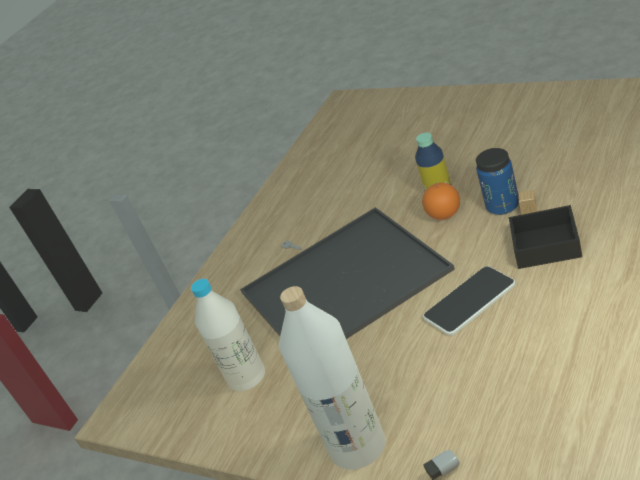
Q: Depth reading at the bottle at (329, 382) (meters)? Answer in a sentence.
A: In camera coordinates, the bottle at (329, 382) has a depth of 1.19 metres.
Q: Check whether the distance from the camera to the jar at (497, 181) exceeds 3 metres. (Y/N)
A: N
Q: Which is at a greater distance from the camera, the point at (34, 474) or the point at (516, 258)? Answer in a sentence.
A: Between the point at (34, 474) and the point at (516, 258), the object deeper in the scene is the point at (34, 474).
Q: How far does the camera sit from the phone at (469, 300) (meters)? Answer in a sentence.
A: The distance from the camera to the phone at (469, 300) comes out to 1.49 metres.
